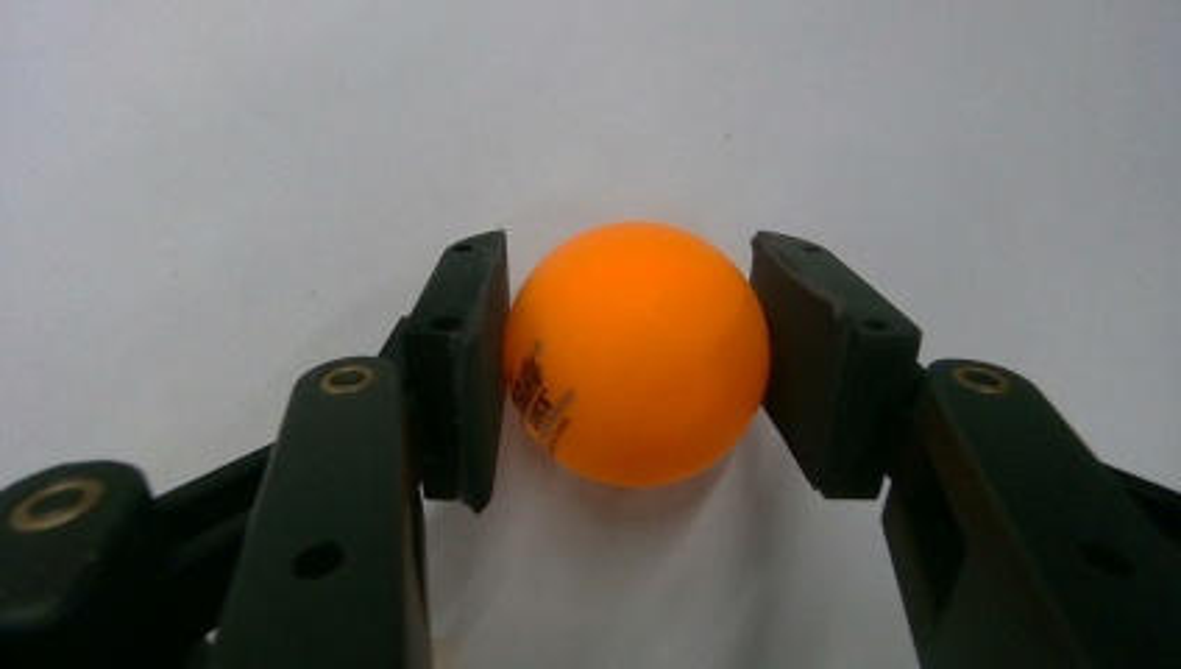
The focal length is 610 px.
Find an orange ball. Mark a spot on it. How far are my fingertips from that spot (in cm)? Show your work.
Where the fingertips would meet: pixel (617, 308), depth ≈ 10.8 cm
Orange ball: pixel (636, 347), depth ≈ 7.7 cm
Ahead = object depth - fingertip depth = 7.7 - 10.8 = -3.1 cm
Right of the fingertips ≈ 0.1 cm
Down from the fingertips ≈ 0.6 cm
Total distance = √(ahead² + right² + down²) = √((-3.1)² + 0.1² + 0.6²) = 3.2 cm
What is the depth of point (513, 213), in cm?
12.1
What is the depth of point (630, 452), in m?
0.079
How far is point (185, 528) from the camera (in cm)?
6.9
